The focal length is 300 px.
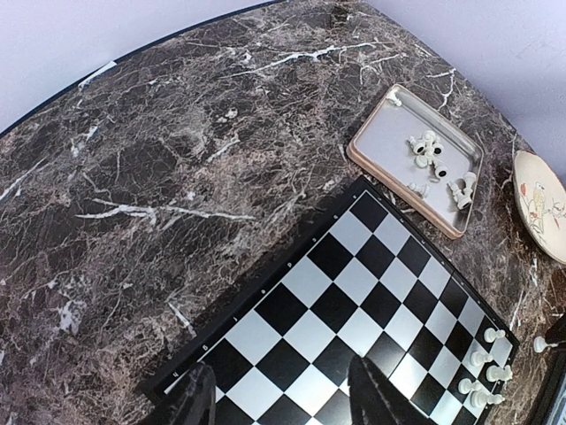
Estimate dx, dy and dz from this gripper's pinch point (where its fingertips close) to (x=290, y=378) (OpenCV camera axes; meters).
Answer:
(0.009, 0.072, 0.118)

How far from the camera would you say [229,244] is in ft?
0.862

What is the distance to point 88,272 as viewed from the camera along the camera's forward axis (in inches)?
8.97

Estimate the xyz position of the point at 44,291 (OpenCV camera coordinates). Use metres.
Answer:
(-0.206, 0.069, 0.211)

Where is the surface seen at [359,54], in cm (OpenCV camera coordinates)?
(13.1, -24.9, 41.8)

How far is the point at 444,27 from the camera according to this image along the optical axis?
48.6cm

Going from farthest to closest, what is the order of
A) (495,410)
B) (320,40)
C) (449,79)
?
1. (449,79)
2. (320,40)
3. (495,410)

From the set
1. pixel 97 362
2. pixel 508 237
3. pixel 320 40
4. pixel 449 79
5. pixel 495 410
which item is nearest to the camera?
pixel 97 362

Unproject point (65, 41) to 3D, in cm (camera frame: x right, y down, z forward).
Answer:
(-25.8, -21.2, 27.0)

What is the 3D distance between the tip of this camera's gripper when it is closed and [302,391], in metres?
0.143

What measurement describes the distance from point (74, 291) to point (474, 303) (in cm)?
38.9

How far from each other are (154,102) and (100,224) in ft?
0.499

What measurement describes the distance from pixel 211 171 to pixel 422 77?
0.386 meters

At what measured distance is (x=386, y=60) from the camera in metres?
0.428

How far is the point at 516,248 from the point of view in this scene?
1.073ft

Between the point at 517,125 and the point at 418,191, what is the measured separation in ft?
1.338

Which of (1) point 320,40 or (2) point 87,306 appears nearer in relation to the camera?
(2) point 87,306

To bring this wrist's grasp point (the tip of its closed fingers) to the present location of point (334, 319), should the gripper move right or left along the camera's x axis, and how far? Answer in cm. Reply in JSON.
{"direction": "right", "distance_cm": 4.6}

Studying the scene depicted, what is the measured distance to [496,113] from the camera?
451 mm

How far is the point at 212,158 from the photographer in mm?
294

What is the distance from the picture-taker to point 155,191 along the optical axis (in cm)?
26.9

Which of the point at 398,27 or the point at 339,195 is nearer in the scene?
the point at 339,195

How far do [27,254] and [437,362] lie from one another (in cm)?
39.8

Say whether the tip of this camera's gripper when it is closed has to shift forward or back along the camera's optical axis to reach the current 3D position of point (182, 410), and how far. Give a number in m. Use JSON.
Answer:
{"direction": "back", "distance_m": 0.029}

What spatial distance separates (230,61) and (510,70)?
0.542m

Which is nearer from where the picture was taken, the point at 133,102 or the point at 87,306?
the point at 87,306

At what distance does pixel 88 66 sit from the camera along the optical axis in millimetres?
326
